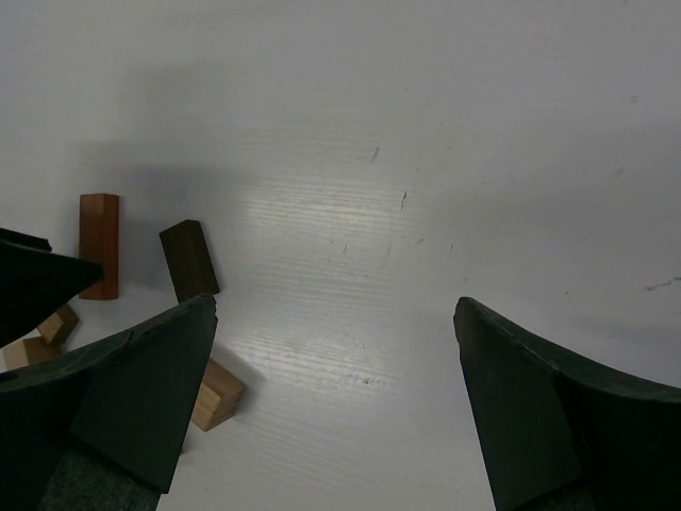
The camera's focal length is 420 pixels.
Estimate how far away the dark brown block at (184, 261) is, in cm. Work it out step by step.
Real size ≈ 3.2 cm
Edge pixels: (168, 266), (208, 254)
Size in the image = √((208 − 168)² + (266 − 254)²) = 42 px
Distance = focal length × real size ÷ size in the image = 420 × 3.2 ÷ 42 = 32.0 cm
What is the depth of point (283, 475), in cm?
29.9
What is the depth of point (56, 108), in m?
0.39
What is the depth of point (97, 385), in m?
0.08
